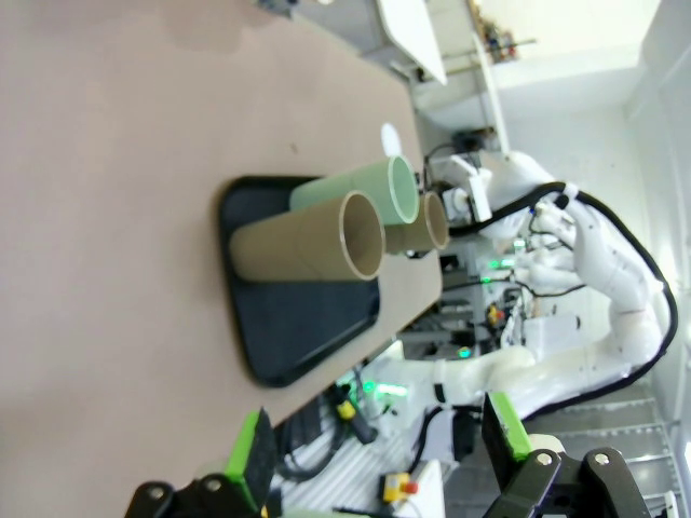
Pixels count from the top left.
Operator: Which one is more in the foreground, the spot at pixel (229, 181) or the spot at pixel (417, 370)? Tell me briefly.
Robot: That's the spot at pixel (229, 181).
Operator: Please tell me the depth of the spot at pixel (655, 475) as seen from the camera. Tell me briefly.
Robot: Approximately 2598 millimetres.
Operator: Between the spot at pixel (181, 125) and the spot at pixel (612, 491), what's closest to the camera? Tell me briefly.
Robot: The spot at pixel (612, 491) is closer to the camera.
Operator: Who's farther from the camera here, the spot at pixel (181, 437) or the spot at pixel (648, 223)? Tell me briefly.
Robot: I'd go with the spot at pixel (648, 223).
